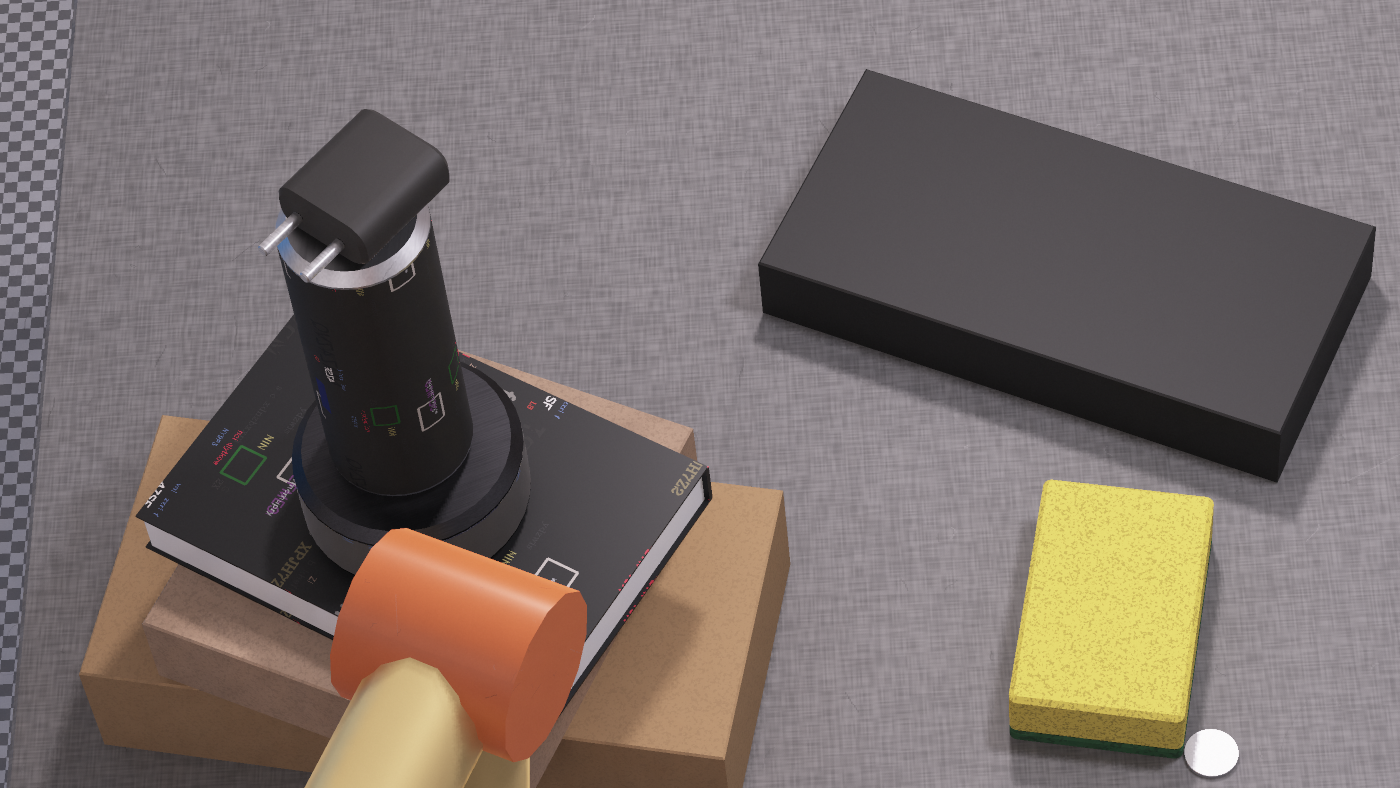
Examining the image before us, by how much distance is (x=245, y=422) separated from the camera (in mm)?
1589

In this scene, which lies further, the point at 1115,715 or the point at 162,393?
the point at 162,393

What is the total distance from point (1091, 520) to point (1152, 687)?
3.10 inches

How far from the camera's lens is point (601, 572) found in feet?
5.050

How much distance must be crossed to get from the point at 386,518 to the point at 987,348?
29.3 centimetres

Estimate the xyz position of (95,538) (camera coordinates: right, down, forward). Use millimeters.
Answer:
(-244, 58, 1702)

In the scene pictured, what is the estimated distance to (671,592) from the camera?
5.260 ft

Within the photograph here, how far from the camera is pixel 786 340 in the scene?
5.688 ft

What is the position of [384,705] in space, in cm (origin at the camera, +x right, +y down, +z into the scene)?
(-9.1, 9.0, 122.0)

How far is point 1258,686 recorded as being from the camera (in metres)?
1.623

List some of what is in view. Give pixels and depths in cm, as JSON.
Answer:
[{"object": "plug", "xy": [359, 190], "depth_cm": 140.9}, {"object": "coin", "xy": [1211, 753], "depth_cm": 160.6}]

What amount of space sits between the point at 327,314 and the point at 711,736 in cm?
24.3

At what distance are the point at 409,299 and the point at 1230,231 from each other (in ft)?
1.370

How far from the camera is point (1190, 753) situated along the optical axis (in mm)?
1606

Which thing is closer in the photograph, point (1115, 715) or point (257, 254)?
point (1115, 715)

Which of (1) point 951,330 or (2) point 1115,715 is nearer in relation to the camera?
(2) point 1115,715

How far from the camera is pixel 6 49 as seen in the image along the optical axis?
2678 mm

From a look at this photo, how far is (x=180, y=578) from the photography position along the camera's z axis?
5.175ft
